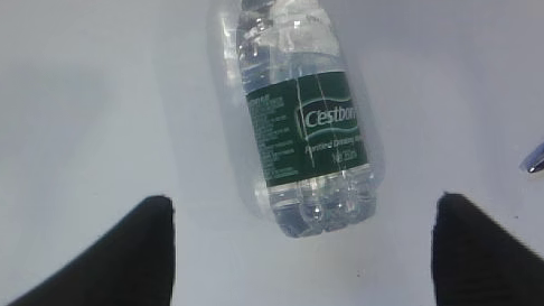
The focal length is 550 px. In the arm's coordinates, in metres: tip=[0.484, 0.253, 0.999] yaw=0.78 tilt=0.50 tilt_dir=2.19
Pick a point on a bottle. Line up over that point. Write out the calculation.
Bottle: pixel (294, 91)
Spot straight below the gripper: (271, 189)
Gap right in the picture ≈ 0.011 m
Gap up in the picture ≈ 0.052 m
Picture right, in the arm's axes = (cos(yaw), sin(yaw)) = (cos(0.78), sin(0.78)) = (0.711, 0.703)
Picture up, in the arm's axes = (-sin(yaw), cos(yaw)) = (-0.703, 0.711)
Move = gap right × picture right + gap up × picture up = 0.011 × (0.711, 0.703) + 0.052 × (-0.703, 0.711) = (-0.029, 0.045) m
Target = tip + move = (0.484, 0.253) + (-0.029, 0.045) = (0.455, 0.298) m
Distance to move = √((-0.029)² + 0.045²) = 0.054 m
Lined up before moving (within 0.02 m)? 0.054 ≥ 0.02, so no
